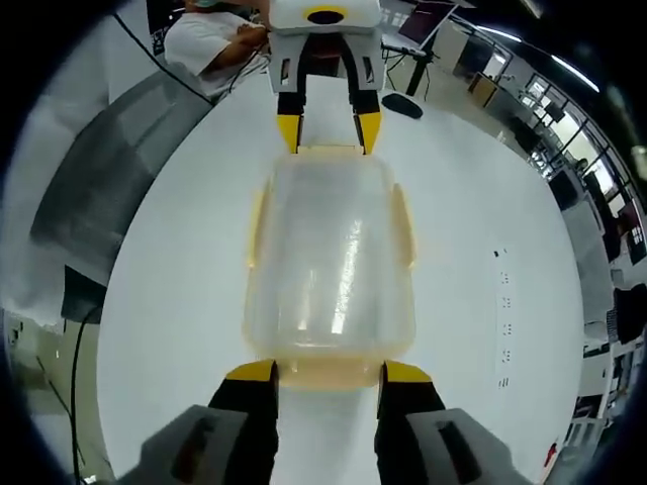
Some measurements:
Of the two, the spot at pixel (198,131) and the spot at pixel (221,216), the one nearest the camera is the spot at pixel (221,216).
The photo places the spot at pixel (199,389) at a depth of 6.6 inches.
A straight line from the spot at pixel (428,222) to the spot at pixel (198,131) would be 17.4 inches long.
